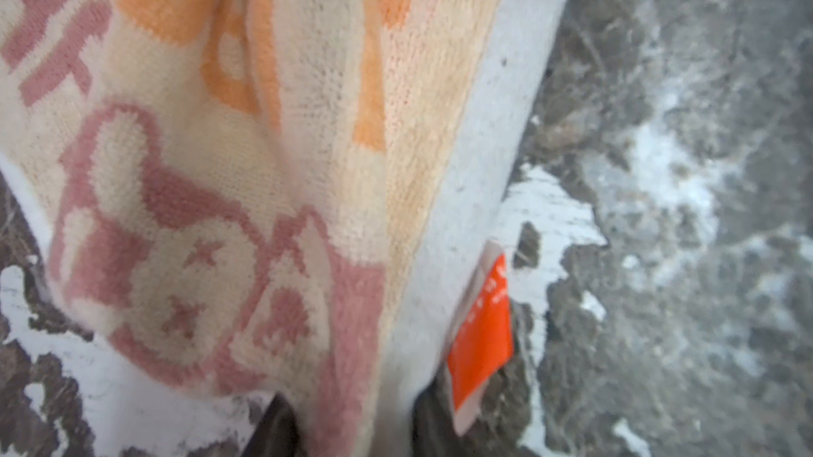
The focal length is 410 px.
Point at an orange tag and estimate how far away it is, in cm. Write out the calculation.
Location: (484, 344)
Opposite edges: (458, 332), (510, 358)
Size in pixels = √((510 − 458)² + (358 − 332)²) = 58 px
Real size ≈ 1.3 cm
Distance from the camera = focal length × real size / size in pixels = 410 × 1.3 / 58 = 9.2 cm
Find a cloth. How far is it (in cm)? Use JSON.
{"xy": [224, 16], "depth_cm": 9.8}
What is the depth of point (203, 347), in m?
0.099
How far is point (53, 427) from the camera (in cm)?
12.5
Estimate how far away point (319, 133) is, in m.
0.083
